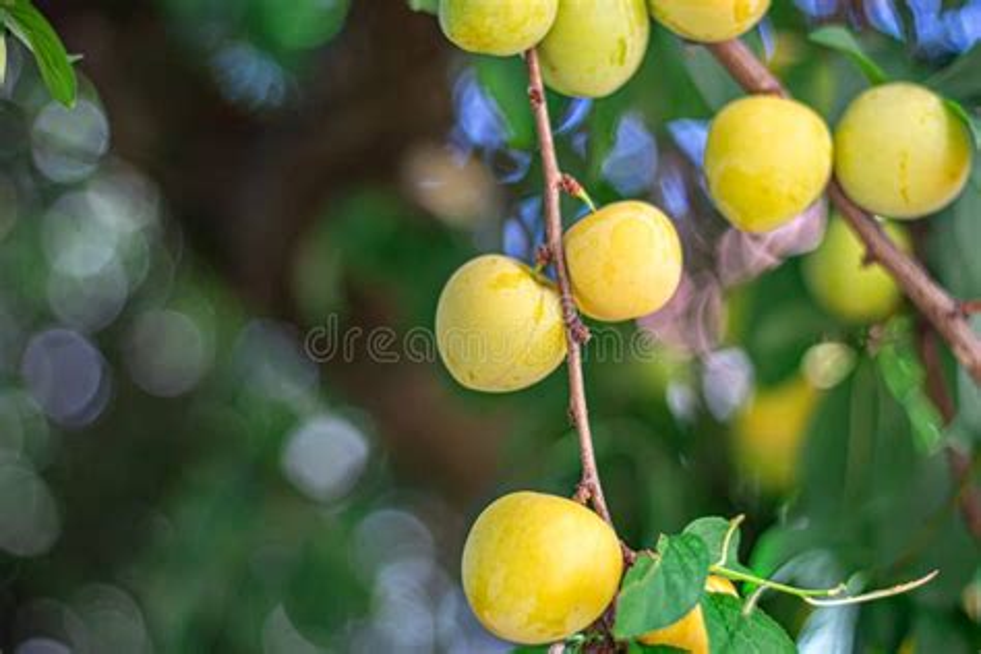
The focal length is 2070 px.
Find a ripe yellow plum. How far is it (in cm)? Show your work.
Pixel: (539, 568)
Endpoints: (464, 576), (621, 557)
Size in pixels = √((621 - 464)² + (576 - 557)²) = 158 px
True size ≈ 2.8 cm
Depth = focal length · true size / size in pixels = 2070 · 2.8 / 158 = 36.7 cm
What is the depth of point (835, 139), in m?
0.502
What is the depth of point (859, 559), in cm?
53.2
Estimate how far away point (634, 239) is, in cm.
40.6
